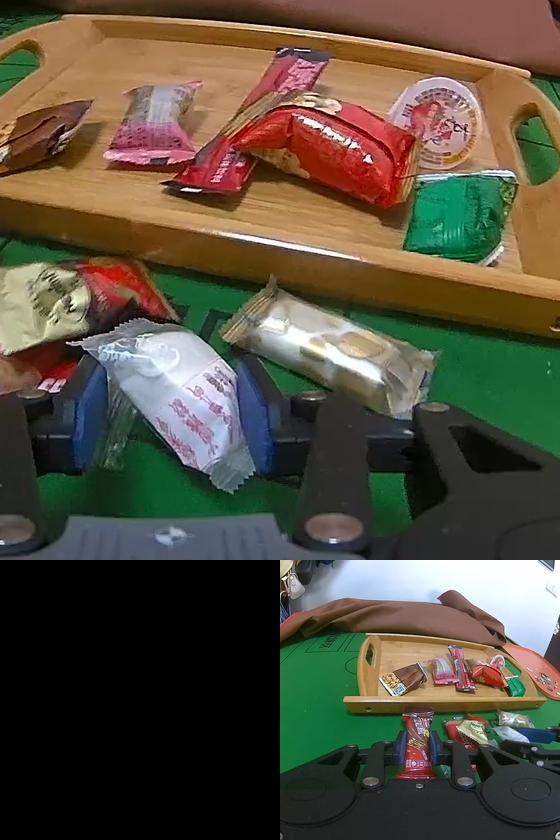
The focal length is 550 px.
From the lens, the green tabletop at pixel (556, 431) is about 18.7 cm away.
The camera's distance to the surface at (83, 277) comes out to 18.1 cm.
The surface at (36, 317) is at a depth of 16.1 cm.
